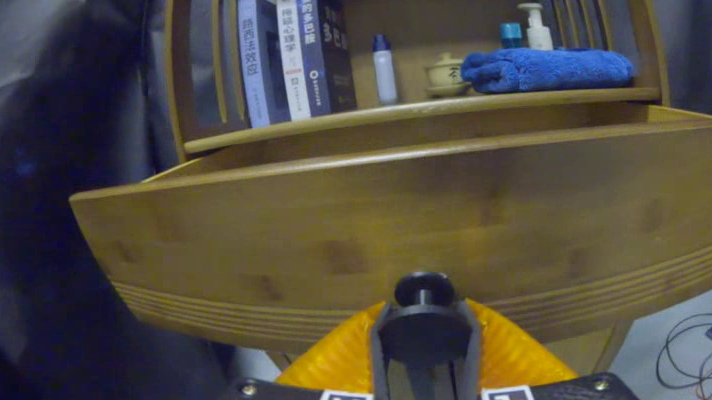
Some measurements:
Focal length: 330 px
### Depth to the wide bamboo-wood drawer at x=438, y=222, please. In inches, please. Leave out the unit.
5

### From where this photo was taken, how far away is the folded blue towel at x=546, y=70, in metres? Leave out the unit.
0.25

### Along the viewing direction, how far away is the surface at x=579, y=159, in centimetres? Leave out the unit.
11

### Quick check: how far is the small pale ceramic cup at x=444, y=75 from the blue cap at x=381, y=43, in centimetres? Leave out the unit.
13

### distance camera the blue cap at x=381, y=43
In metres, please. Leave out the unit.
0.49

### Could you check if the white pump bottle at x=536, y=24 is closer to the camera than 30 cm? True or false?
false

